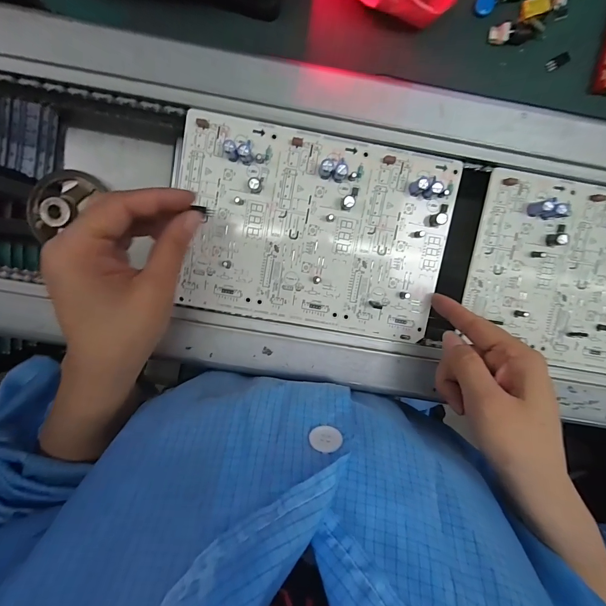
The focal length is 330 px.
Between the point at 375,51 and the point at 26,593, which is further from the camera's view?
the point at 375,51

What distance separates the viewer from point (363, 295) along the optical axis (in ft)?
0.949

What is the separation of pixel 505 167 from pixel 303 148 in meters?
0.167

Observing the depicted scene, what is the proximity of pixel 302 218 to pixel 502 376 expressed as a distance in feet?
0.616

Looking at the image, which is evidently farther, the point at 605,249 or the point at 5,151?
the point at 5,151

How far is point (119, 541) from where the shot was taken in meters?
0.164

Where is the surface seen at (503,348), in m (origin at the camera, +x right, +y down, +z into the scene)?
(0.136, 0.031, 0.226)

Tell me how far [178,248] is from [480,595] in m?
0.242

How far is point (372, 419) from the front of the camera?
235 mm

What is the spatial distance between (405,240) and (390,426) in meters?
0.150

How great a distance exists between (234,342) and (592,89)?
1.150ft

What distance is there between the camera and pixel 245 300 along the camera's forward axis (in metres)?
0.286

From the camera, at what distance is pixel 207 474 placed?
189 mm

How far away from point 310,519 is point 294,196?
224mm

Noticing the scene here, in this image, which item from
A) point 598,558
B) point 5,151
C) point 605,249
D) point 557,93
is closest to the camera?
point 598,558

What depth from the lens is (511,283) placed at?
0.291 metres

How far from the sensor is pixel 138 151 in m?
0.369

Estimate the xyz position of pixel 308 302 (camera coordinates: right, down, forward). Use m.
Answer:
(0.005, -0.001, 0.289)

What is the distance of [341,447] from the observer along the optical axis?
0.201m

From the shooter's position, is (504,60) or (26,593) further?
(504,60)

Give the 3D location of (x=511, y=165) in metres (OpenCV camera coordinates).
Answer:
(0.170, -0.112, 0.271)

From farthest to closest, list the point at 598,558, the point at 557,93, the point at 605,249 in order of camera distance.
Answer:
the point at 605,249 > the point at 557,93 > the point at 598,558

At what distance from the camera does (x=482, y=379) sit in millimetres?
218
